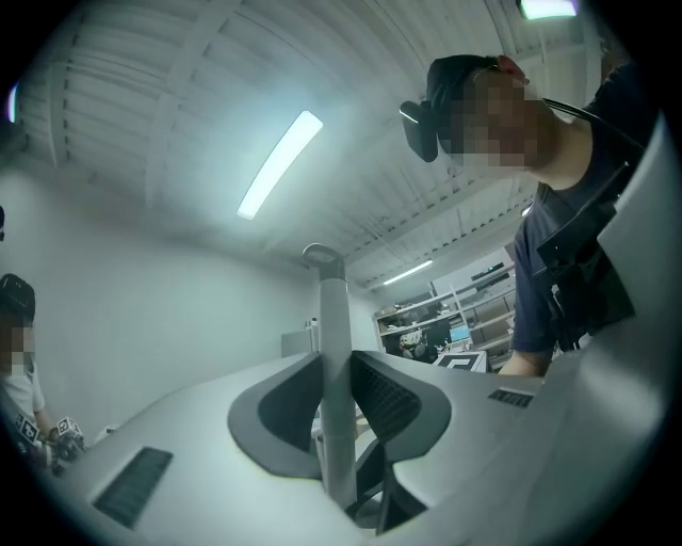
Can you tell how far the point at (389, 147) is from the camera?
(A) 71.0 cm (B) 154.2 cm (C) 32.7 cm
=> B
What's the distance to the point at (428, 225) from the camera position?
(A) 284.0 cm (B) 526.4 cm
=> A
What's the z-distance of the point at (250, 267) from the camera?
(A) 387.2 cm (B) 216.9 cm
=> B
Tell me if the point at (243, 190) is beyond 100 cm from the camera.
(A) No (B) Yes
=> B
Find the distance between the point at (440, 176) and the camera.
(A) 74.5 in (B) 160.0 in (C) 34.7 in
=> A
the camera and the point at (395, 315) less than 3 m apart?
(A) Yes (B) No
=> B
